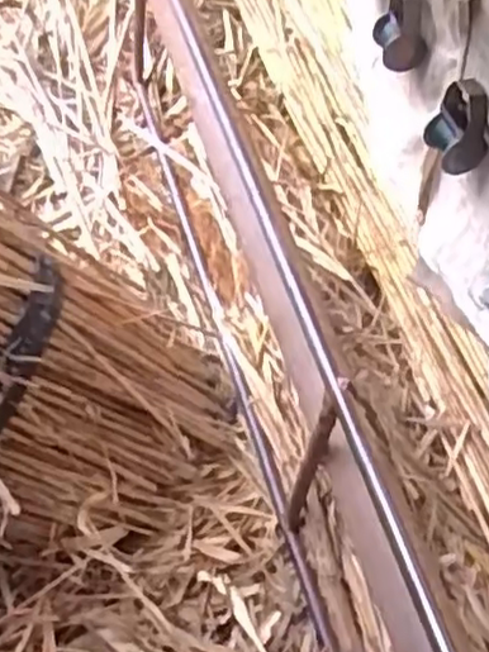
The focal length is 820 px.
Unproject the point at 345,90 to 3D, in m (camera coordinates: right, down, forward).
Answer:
(0.189, -0.435, 1.529)

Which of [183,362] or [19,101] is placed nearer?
[183,362]

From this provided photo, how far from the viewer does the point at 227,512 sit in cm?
104.9

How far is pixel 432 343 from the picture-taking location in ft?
3.88

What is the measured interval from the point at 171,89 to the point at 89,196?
297 millimetres

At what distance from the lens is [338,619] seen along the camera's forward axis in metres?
0.97

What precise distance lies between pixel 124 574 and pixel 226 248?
1.782 feet

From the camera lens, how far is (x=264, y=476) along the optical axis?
1119 mm

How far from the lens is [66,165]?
142.6 centimetres

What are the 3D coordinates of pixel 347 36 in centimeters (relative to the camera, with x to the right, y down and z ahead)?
(19.4, -53.9, 154.0)

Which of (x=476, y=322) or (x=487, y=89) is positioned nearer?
(x=487, y=89)

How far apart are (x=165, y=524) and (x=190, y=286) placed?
0.40 m

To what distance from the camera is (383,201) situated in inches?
56.96

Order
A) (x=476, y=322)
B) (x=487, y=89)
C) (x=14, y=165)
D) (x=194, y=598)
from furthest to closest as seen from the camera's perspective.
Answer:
(x=14, y=165)
(x=194, y=598)
(x=476, y=322)
(x=487, y=89)

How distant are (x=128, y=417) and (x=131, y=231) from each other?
0.42 metres

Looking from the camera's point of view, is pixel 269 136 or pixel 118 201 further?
pixel 269 136

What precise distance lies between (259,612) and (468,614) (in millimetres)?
248

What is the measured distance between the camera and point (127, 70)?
1.58 m

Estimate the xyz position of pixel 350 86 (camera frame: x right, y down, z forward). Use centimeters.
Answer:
(19.5, -43.5, 150.3)

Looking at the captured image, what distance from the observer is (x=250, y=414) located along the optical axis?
1128 mm

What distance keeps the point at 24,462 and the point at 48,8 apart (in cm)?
110.7

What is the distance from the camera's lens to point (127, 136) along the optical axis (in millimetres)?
1444

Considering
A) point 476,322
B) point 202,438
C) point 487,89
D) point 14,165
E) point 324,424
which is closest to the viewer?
point 487,89
